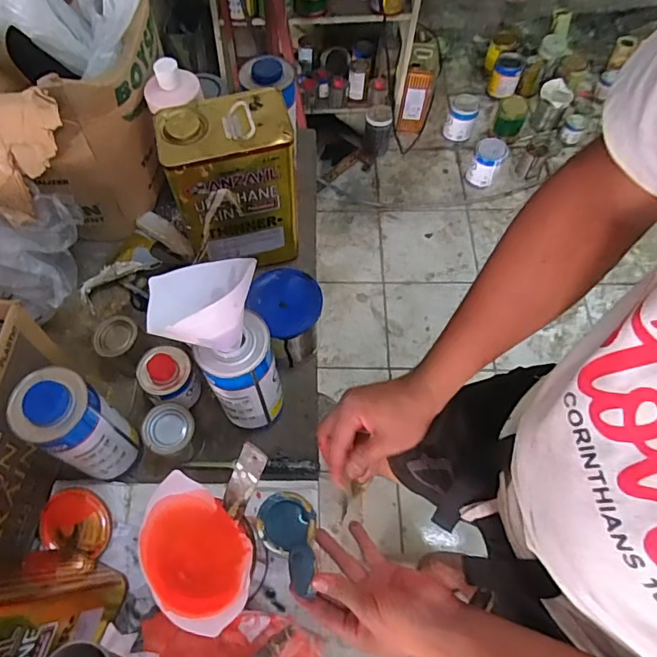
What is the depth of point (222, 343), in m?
0.508
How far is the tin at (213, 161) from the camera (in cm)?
71.7
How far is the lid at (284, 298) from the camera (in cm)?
65.7
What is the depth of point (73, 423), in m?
0.549
